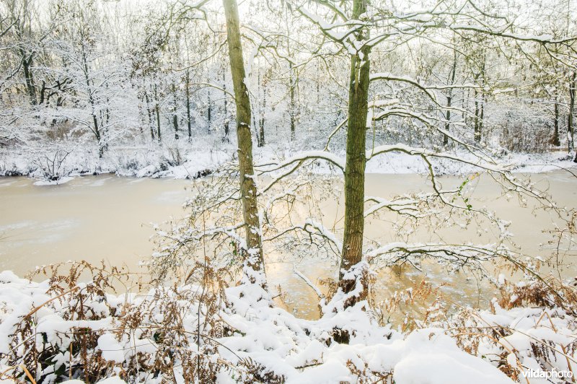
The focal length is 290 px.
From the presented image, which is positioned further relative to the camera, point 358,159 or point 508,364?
point 358,159

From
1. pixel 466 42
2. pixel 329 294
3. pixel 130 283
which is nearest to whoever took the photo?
pixel 466 42

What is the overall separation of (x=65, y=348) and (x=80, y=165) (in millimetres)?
19157

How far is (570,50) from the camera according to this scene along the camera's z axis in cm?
322

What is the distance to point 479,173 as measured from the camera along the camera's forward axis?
3.65 m

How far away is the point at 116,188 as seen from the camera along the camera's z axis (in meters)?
14.0

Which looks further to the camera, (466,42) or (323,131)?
(323,131)

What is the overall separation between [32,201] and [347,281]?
13.9 meters

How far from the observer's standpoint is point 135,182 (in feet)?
50.1

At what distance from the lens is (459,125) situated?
437cm

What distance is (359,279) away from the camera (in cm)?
390

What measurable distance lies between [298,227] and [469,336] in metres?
3.25

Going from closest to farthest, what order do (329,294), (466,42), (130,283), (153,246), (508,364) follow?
(508,364) → (466,42) → (329,294) → (130,283) → (153,246)

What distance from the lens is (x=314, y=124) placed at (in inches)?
813

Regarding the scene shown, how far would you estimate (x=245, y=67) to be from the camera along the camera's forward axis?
417cm

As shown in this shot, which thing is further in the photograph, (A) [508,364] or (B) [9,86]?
(B) [9,86]

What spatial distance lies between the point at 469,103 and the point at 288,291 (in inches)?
737

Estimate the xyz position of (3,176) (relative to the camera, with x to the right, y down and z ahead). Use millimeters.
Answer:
(-16152, -880, 16531)

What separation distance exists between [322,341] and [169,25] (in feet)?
14.5

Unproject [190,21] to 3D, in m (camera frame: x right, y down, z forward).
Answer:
(-1.51, -2.63, 4.49)

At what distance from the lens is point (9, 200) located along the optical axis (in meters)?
12.2

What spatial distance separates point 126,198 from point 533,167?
1958 cm

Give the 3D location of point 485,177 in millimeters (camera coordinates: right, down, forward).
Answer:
(8853, -664, 13070)
